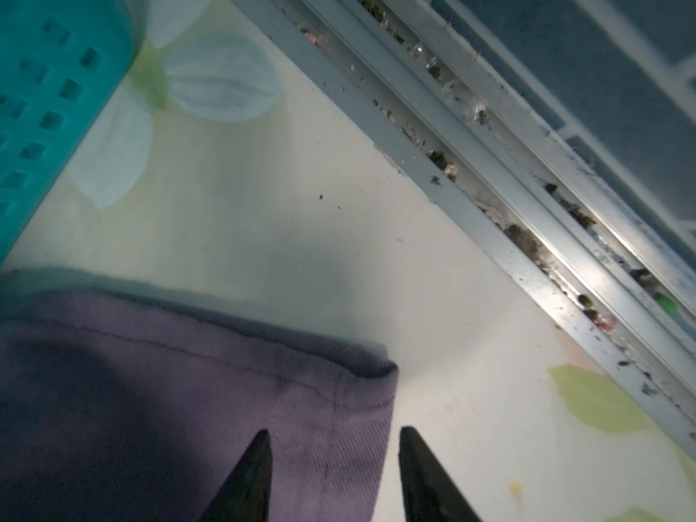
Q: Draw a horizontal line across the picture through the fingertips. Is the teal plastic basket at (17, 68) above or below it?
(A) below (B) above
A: (B) above
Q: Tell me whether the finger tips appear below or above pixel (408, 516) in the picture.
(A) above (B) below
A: (A) above
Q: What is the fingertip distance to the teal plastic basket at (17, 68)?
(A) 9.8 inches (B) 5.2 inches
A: (B) 5.2 inches
